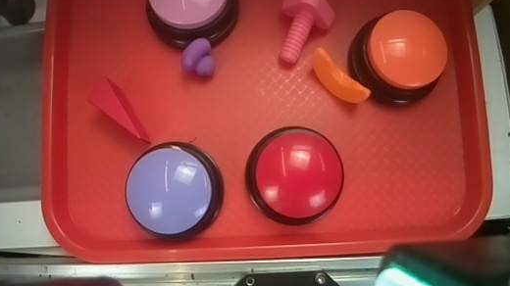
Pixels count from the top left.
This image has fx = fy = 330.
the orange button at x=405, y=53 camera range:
28cm
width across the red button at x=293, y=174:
8cm
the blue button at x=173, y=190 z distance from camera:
26cm
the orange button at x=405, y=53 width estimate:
7cm
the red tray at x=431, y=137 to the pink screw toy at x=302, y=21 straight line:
16cm
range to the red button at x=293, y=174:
27cm
